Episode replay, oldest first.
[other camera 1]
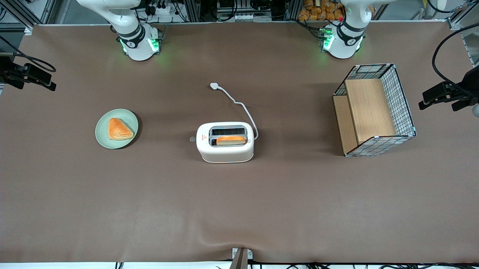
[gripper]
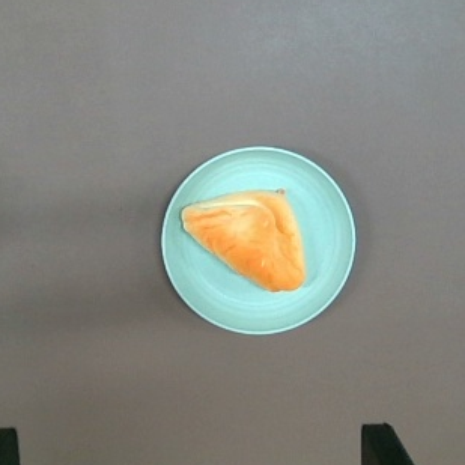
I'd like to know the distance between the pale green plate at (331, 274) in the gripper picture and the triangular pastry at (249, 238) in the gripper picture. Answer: 0.105 m
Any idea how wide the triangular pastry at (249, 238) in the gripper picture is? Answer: 0.107 m
